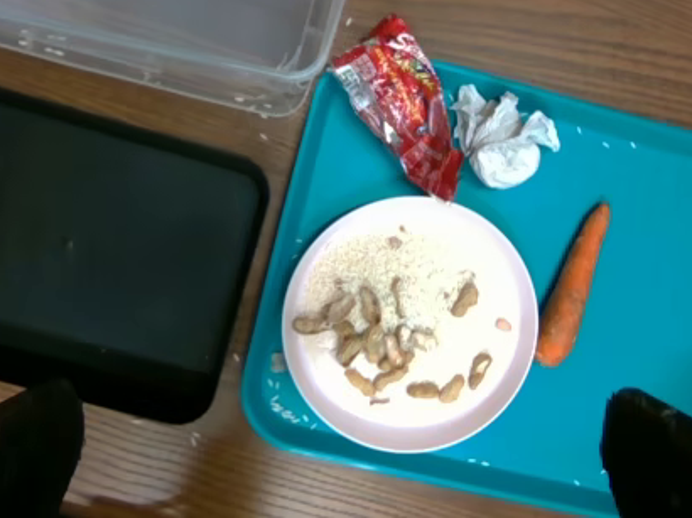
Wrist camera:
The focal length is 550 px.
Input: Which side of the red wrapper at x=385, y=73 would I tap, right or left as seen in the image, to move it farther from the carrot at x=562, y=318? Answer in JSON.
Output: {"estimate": "right"}
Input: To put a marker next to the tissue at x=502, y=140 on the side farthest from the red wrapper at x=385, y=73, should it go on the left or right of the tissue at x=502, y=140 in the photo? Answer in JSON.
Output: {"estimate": "right"}
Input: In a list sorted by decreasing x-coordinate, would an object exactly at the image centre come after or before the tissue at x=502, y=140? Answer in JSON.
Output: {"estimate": "after"}
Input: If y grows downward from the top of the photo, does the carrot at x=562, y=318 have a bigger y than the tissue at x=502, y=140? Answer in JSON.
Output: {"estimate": "yes"}
